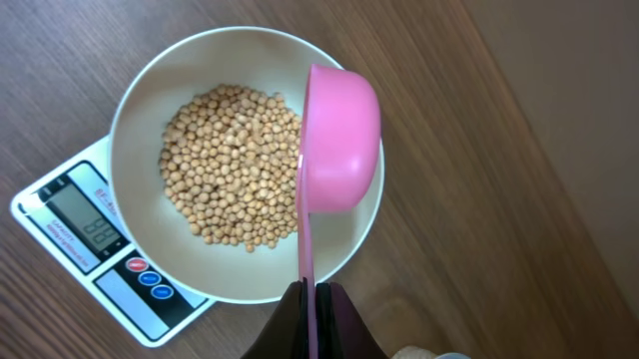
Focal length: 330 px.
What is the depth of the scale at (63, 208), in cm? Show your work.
Actual size ≈ 15.3 cm
Edges: (55, 169), (167, 340)
Apparent size = √((167 - 55)² + (340 - 169)²) = 204 px
Distance from the camera = focal length · actual size / apparent size = 330 · 15.3 / 204 = 24.8 cm
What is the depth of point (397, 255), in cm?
34.9
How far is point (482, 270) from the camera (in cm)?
39.2
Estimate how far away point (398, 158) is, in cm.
35.2
